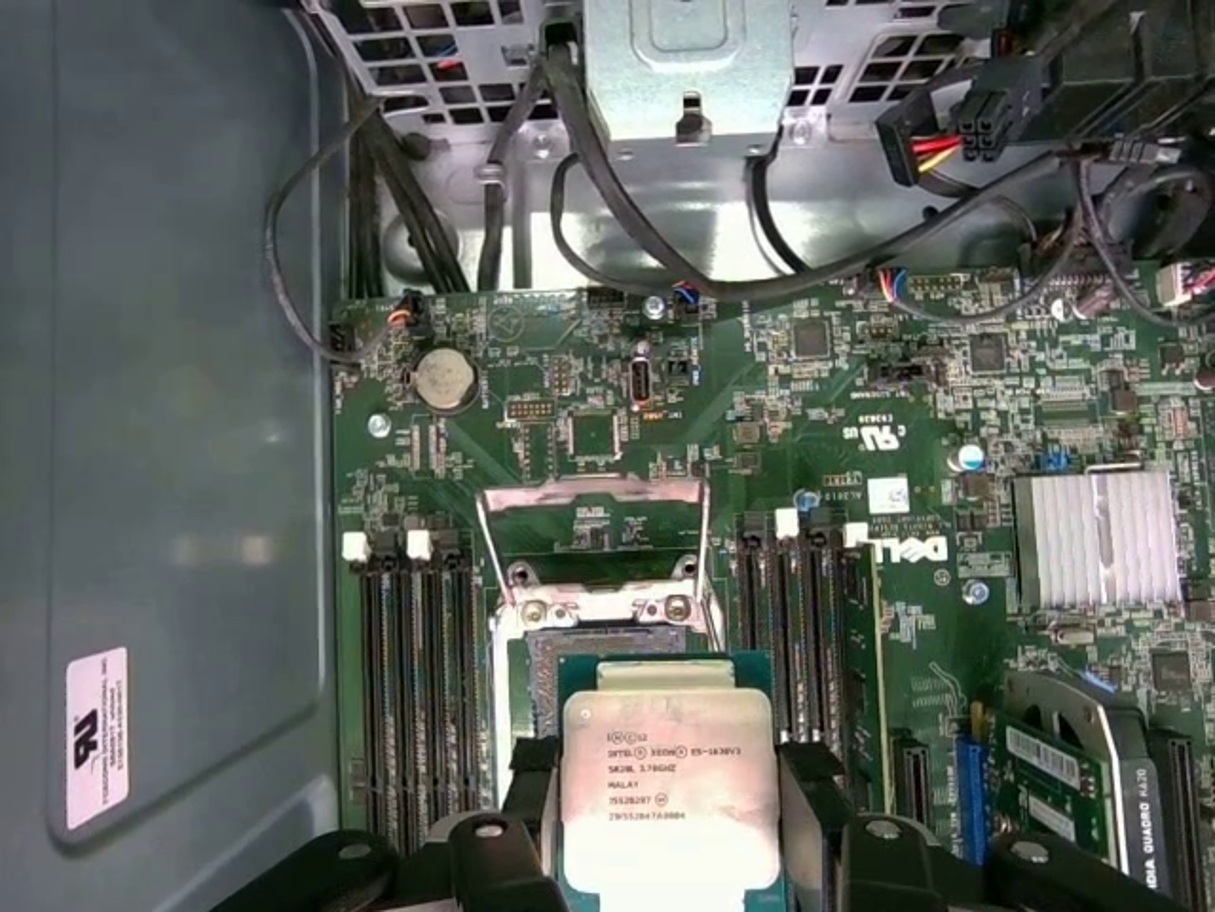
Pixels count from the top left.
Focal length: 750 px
The length of the white sticker at <99, 764> is what?
[A] 1.5 centimetres
[B] 0.8 centimetres
[C] 3.0 centimetres
-> C
In this picture, how far from the camera is the white sticker at <99, 764>?
[A] 14.2 centimetres
[B] 23.5 centimetres
-> A
Q: distance between the circuit board at <845, 409> and the white sticker at <99, 764>?
[A] 11.4 centimetres
[B] 22.0 centimetres
-> B
